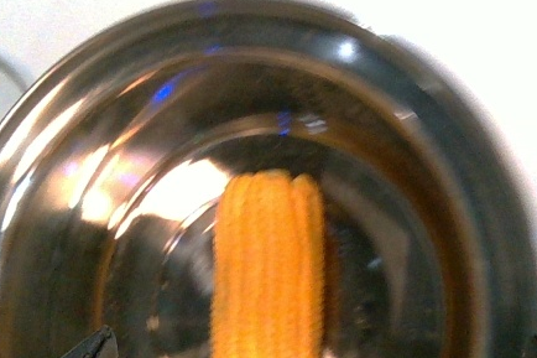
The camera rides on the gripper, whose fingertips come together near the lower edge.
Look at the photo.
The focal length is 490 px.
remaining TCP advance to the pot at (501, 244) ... 0.06 m
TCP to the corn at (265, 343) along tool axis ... 0.10 m
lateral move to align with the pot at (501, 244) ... 0.06 m right
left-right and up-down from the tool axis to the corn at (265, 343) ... 0.01 m left, 0.09 m down
